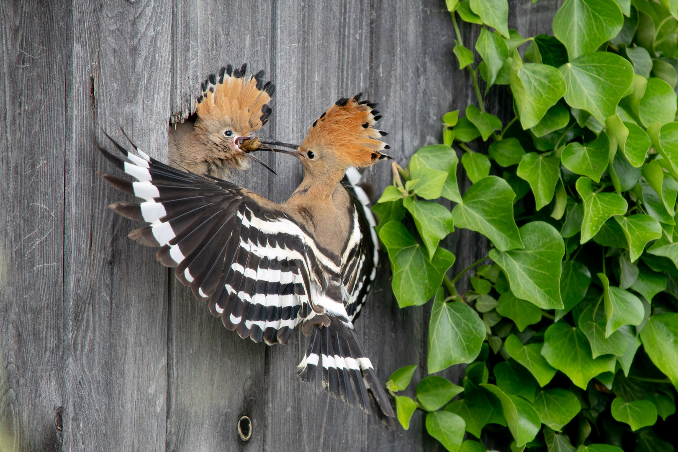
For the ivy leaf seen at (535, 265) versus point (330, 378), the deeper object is the ivy leaf seen at (535, 265).
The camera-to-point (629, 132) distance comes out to 53.6 centimeters.
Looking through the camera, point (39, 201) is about 41.0 centimeters away.
